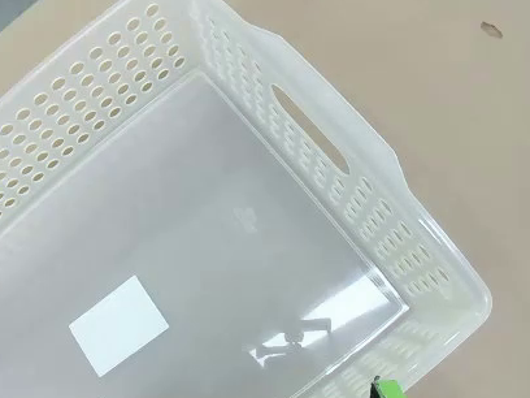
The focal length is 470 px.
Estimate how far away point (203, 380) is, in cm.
24.2
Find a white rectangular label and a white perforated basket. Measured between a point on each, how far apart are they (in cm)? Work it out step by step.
White rectangular label: pixel (118, 325), depth ≈ 25.3 cm
White perforated basket: pixel (38, 133), depth ≈ 23.2 cm
Difference in the image plane ≈ 11.1 cm
Depth difference = 25.3 - 23.2 = 2.1 cm
Straight-line distance = √(difference in the image plane² + depth difference²) = √(11.1² + 2.1²) = 11.3 cm
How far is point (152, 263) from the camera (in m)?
0.255
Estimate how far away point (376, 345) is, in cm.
23.1
